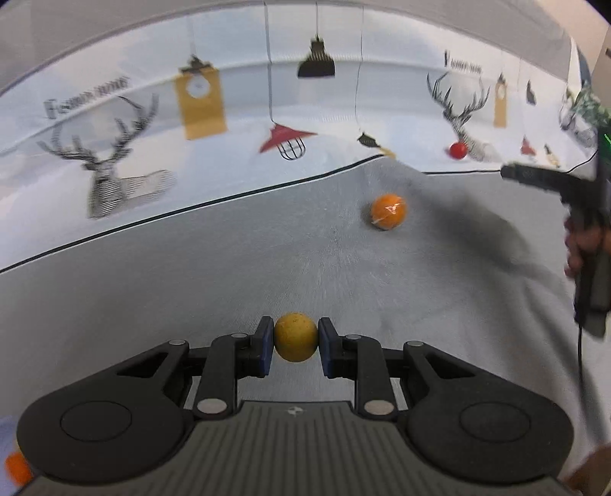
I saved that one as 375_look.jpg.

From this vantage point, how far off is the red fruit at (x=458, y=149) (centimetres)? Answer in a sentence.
The camera sees the red fruit at (x=458, y=149) at a depth of 39.9 centimeters.
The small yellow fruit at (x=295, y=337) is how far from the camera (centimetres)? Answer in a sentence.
The small yellow fruit at (x=295, y=337) lies at roughly 12.7 centimeters from the camera.
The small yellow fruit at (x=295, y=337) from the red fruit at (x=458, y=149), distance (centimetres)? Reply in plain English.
Straight-line distance, the small yellow fruit at (x=295, y=337) to the red fruit at (x=458, y=149): 43.9 centimeters.
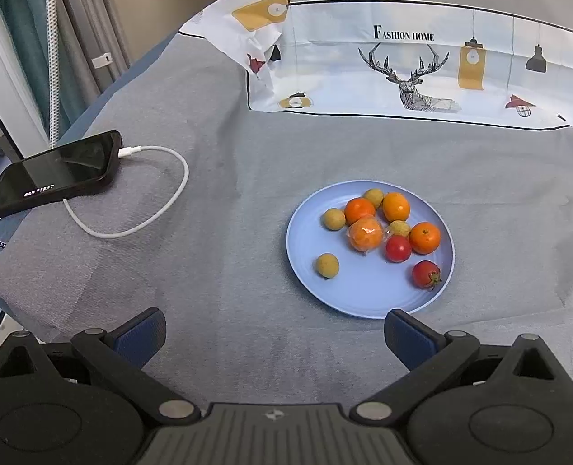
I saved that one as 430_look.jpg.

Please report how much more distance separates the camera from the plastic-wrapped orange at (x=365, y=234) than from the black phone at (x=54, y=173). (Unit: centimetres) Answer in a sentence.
Along the optical axis, the plastic-wrapped orange at (x=365, y=234) is offset behind the black phone at (x=54, y=173) by 10.6 centimeters.
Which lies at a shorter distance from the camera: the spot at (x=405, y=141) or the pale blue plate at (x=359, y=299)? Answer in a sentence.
Of the spot at (x=405, y=141) and the pale blue plate at (x=359, y=299), the lower depth value goes to the pale blue plate at (x=359, y=299).
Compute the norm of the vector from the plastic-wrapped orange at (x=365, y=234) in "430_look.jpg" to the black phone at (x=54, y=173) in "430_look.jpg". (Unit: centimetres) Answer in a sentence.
As the crow flies, the plastic-wrapped orange at (x=365, y=234) in "430_look.jpg" to the black phone at (x=54, y=173) in "430_look.jpg" is 33.1 centimeters.
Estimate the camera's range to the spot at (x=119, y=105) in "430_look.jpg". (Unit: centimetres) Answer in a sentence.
Judging by eye, the spot at (x=119, y=105) in "430_look.jpg" is 33.6 centimeters from the camera.
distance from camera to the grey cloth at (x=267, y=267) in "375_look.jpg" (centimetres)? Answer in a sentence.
In camera coordinates, the grey cloth at (x=267, y=267) in "375_look.jpg" has a depth of 25.9 centimeters.
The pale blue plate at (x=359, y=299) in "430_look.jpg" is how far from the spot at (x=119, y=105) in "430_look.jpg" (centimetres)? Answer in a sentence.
The real-world distance between the spot at (x=119, y=105) in "430_look.jpg" and the pale blue plate at (x=359, y=299) in "430_look.jpg" is approximately 34.8 centimeters.
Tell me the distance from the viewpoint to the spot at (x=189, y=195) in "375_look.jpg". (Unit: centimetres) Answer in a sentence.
The distance between the lens and the spot at (x=189, y=195) in "375_look.jpg" is 30.0 centimeters.
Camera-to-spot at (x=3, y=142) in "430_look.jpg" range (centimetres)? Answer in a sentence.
Seen from the camera, the spot at (x=3, y=142) in "430_look.jpg" lies at a depth of 74.4 centimeters.
